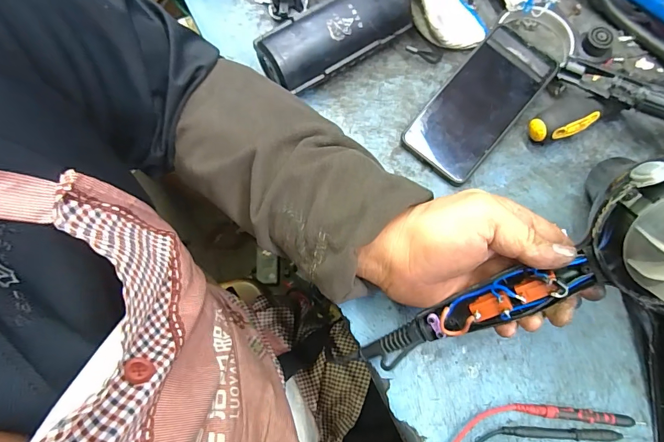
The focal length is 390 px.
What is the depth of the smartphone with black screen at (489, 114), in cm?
37.5
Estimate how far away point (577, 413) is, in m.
0.32
